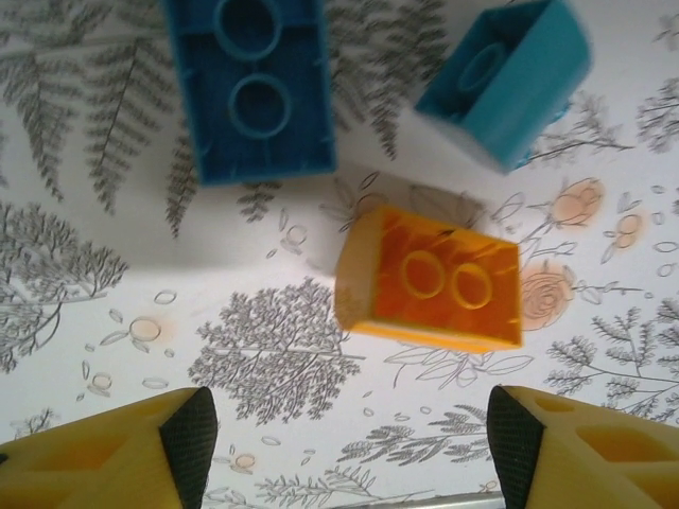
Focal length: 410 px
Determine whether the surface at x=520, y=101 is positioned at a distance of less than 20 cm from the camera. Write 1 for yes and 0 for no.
1
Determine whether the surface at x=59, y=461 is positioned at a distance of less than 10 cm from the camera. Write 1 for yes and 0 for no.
1
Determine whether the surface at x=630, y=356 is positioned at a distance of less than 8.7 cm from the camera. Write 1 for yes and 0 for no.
0
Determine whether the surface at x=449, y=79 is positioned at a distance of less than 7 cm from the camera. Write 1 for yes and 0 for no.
0
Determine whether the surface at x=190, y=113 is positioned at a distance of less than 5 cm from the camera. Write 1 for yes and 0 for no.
0
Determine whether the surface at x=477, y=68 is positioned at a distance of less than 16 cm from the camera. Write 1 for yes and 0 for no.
1
